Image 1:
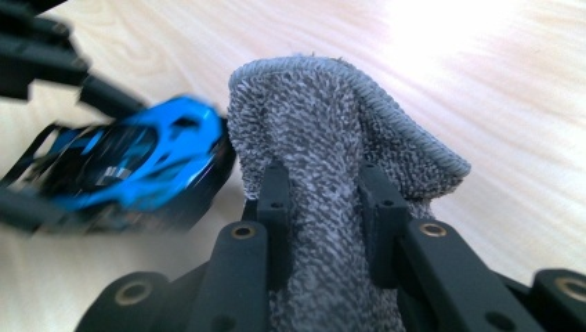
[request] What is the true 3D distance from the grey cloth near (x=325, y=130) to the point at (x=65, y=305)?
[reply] about 7.0 inches
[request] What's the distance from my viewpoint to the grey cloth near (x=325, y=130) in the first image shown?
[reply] about 3.5 inches
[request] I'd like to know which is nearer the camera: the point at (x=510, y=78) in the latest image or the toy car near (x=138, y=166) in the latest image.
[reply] the toy car near (x=138, y=166) in the latest image
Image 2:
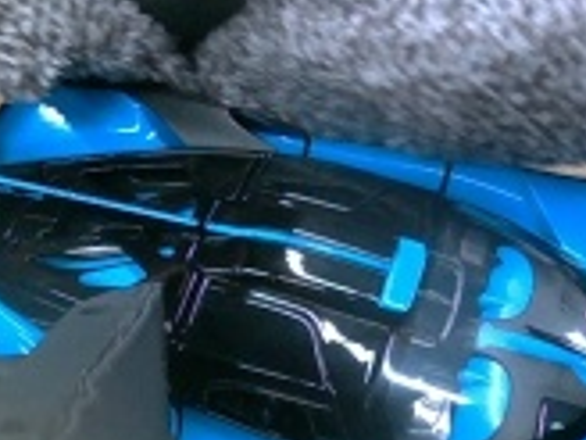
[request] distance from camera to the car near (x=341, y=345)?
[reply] about 3.9 inches
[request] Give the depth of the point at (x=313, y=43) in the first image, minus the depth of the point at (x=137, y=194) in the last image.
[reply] 5.3 inches
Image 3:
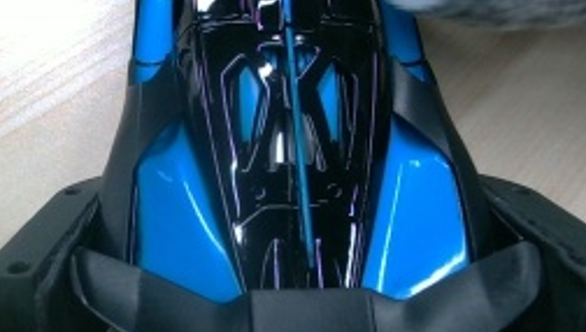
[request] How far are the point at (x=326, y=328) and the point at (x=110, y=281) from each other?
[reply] about 1.1 inches
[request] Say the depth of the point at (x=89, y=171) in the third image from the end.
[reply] about 5.4 inches
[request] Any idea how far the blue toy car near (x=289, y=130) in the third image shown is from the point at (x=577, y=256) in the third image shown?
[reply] about 1.7 inches
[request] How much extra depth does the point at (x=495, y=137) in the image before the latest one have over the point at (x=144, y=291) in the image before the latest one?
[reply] about 1.1 inches
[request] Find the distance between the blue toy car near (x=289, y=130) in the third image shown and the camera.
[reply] about 3.1 inches
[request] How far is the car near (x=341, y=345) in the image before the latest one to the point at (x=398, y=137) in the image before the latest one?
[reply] about 1.6 inches
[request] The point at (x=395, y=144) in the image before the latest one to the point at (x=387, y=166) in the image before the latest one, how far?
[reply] about 0.2 inches
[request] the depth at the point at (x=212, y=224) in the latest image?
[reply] about 2.9 inches
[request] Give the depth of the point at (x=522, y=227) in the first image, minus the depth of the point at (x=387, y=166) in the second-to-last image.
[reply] 1.0 inches
